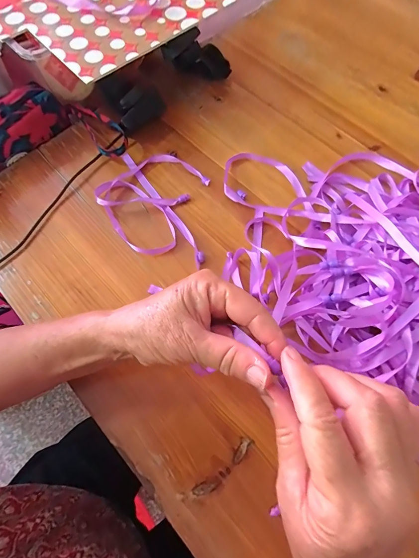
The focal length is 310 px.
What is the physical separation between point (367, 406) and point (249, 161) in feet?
1.117

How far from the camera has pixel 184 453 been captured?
294 millimetres

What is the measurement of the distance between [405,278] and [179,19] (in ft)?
1.326

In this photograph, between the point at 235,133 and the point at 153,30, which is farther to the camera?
the point at 235,133

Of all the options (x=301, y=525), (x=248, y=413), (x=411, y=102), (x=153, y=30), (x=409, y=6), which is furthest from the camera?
(x=409, y=6)

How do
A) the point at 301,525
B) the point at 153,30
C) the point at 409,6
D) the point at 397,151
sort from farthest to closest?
1. the point at 409,6
2. the point at 397,151
3. the point at 153,30
4. the point at 301,525

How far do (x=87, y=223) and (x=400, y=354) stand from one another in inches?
14.73

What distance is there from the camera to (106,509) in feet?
1.388

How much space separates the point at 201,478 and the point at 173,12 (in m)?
0.529

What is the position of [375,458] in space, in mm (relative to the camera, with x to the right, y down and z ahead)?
(81, 87, 150)

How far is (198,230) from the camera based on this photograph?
0.379 meters

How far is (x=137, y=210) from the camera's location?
0.392 metres

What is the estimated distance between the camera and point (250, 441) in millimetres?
293

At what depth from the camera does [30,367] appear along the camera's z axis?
0.846 ft

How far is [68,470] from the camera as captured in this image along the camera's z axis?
0.490 m

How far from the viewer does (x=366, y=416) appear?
155 mm

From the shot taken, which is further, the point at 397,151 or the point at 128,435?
the point at 397,151

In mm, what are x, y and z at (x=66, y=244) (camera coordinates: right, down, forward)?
(-174, -42, 377)

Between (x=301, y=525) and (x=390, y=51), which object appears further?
(x=390, y=51)

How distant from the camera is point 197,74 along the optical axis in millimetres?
462

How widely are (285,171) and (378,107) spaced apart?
20.1 centimetres

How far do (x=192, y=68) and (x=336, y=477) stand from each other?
0.527m

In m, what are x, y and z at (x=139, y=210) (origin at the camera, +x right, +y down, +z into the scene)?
(-0.090, -0.088, 0.392)
